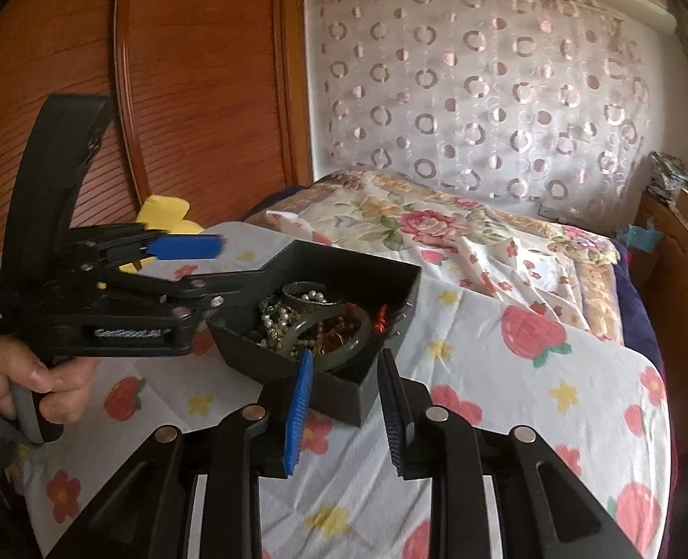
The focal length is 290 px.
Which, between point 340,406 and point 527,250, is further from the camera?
point 527,250

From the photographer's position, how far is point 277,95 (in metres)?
1.04

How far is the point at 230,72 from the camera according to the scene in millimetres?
801

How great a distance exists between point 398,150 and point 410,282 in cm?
191.1

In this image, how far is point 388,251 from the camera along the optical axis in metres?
0.87

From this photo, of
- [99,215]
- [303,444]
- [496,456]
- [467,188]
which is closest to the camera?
[496,456]

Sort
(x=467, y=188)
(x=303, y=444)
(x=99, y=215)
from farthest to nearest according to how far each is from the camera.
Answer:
(x=467, y=188), (x=99, y=215), (x=303, y=444)

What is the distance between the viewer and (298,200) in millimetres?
1118

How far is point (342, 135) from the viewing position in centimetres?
201.1

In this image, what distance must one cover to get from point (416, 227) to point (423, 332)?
0.80 metres

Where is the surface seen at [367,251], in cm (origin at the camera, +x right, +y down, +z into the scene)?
(6.9, -8.5, 88.1)

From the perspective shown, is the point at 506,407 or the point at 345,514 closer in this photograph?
the point at 345,514

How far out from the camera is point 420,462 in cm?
6.5

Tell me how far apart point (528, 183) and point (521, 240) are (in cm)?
97.7

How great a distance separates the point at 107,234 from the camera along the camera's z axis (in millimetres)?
148

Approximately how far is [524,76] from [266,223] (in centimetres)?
169.8

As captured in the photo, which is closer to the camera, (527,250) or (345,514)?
(345,514)

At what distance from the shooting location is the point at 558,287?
695 millimetres

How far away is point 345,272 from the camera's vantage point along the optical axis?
269 millimetres

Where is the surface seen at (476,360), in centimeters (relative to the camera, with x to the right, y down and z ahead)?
(11.3, 6.9, 22.5)

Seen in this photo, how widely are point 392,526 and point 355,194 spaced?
3.772 feet

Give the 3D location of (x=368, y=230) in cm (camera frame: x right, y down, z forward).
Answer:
(8.2, -16.2, 97.1)

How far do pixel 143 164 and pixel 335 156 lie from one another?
1683mm
